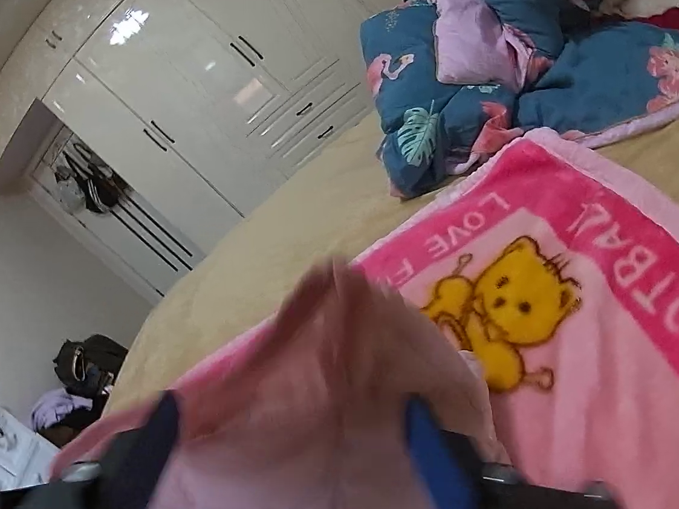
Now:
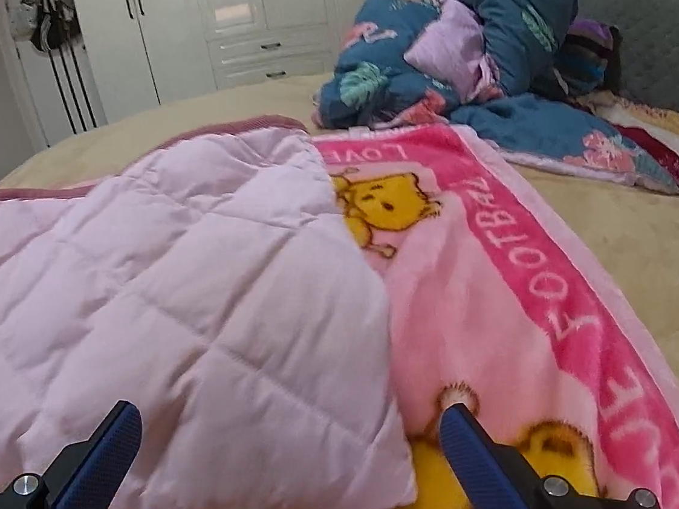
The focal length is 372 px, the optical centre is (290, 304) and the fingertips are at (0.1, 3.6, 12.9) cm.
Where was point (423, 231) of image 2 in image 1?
[573, 338]
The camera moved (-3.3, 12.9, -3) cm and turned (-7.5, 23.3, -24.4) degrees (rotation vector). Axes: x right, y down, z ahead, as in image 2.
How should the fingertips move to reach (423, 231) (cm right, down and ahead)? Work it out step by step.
In image 1: (573, 338)
Lens distortion: too large to triangulate
Estimated depth ≈ 33.3 cm
Right of the camera ≈ 12.6 cm
Down from the camera ≈ -6.9 cm
Offset = (right, down, depth) - fingertips = (12.6, -6.9, 33.3) - (0.1, 3.6, 12.9) = (12.5, -10.5, 20.4) cm
Between the fingers? no
